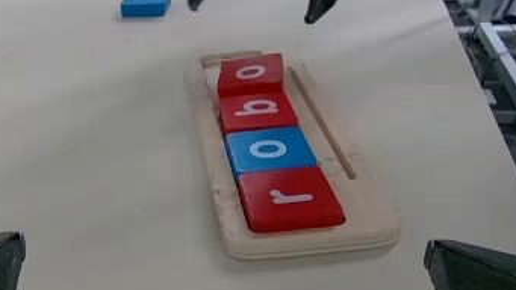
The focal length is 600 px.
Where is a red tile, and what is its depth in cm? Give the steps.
Position in the image: (295, 200)
Endpoints: (244, 204), (334, 195)
Span in the image = sqrt((334 - 244)^2 + (204 - 195)^2) = 90 px
Real span ≈ 3.6 cm
Distance from the camera = focal length * real span / span in the image = 600 * 3.6 / 90 = 24.0 cm
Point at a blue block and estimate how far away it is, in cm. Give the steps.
Position in the image: (276, 148)
Endpoints: (229, 156), (307, 144)
Span in the image = sqrt((307 - 229)^2 + (156 - 144)^2) = 79 px
Real span ≈ 3.5 cm
Distance from the camera = focal length * real span / span in the image = 600 * 3.5 / 79 = 26.6 cm
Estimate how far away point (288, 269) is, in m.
0.227
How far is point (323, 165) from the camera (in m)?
0.259
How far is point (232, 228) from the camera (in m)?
0.233
